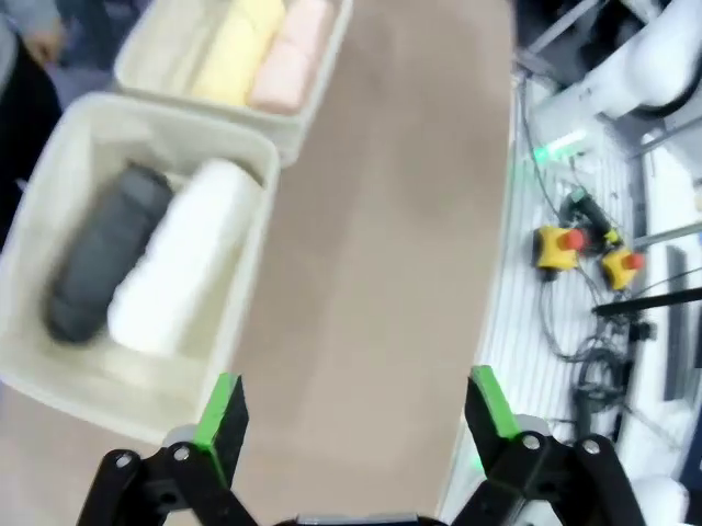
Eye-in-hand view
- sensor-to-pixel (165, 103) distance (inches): 14.0
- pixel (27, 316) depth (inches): 11.8
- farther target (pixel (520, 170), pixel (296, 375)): pixel (520, 170)
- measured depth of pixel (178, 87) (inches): 17.6
